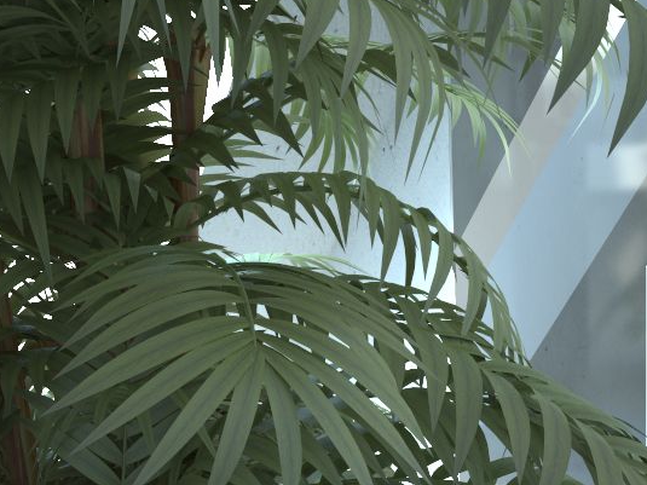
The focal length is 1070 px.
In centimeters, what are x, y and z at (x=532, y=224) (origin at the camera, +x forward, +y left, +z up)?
(206, -40, 3)

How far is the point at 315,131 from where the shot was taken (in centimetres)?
67

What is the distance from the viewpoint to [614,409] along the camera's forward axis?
195cm

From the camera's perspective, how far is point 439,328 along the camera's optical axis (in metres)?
0.72

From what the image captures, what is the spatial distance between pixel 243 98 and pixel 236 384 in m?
0.44

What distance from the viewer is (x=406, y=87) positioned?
51cm

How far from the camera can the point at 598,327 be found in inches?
77.1

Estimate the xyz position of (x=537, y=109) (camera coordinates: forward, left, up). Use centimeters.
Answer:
(202, -40, 25)

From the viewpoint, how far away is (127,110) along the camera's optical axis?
839 mm

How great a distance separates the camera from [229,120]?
2.48ft

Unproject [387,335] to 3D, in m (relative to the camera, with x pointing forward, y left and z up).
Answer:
(0.53, -0.03, -0.05)

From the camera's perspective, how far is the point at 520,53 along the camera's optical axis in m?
2.04

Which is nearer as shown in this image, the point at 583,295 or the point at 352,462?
the point at 352,462

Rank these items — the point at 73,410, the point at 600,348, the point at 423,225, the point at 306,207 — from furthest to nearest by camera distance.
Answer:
the point at 600,348 → the point at 306,207 → the point at 423,225 → the point at 73,410

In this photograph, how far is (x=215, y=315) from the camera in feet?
2.29

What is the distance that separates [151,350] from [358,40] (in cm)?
18

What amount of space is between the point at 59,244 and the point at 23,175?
0.10 metres

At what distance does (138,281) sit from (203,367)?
88 millimetres

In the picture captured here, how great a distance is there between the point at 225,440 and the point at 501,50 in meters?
0.37

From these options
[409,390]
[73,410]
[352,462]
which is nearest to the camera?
[352,462]

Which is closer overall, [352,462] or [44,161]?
[352,462]

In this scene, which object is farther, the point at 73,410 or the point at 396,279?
the point at 396,279

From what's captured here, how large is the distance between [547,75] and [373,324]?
1552mm
